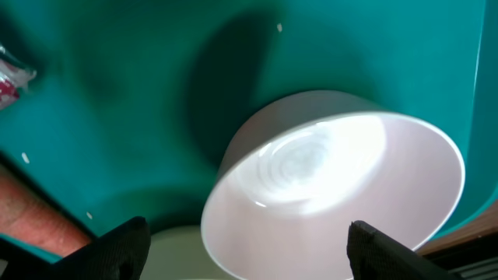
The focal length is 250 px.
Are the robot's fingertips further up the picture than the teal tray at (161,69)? no
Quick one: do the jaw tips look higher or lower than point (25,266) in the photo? higher
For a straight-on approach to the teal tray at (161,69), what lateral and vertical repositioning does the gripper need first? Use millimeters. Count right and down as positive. (-40, -50)
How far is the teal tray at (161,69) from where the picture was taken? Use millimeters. 116
